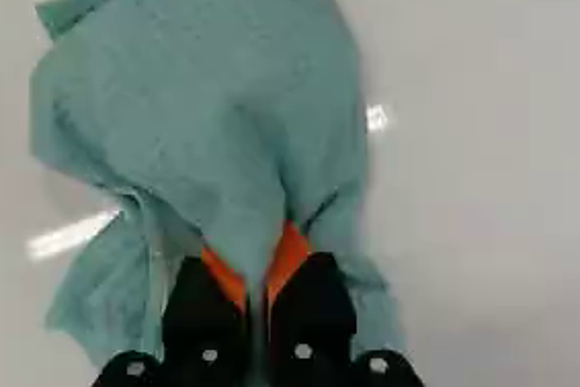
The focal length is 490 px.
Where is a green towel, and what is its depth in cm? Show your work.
Position in the image: (195, 91)
Edges: (37, 156), (363, 126)
Size in pixels = √((363 − 37)² + (156 − 126)²) = 327 px
Physical size ≈ 14.3 cm
Distance = focal length × physical size / size in pixels = 490 × 14.3 / 327 = 21.4 cm
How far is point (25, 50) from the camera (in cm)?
26.4
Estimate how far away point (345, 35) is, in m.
0.218
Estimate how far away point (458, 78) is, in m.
0.206
